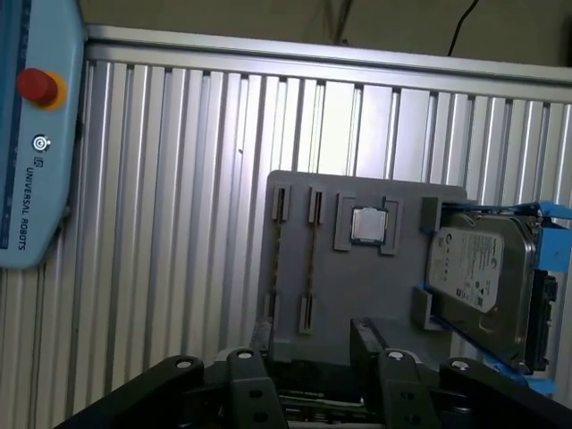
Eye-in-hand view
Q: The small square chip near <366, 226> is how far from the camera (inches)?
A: Around 13.8in
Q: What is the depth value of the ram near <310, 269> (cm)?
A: Around 36.1cm
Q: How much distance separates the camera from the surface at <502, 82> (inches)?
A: Around 14.3in
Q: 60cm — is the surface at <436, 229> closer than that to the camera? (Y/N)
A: Y
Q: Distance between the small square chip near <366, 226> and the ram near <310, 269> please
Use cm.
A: Around 7.1cm
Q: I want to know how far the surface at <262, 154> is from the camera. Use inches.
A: Around 14.4in
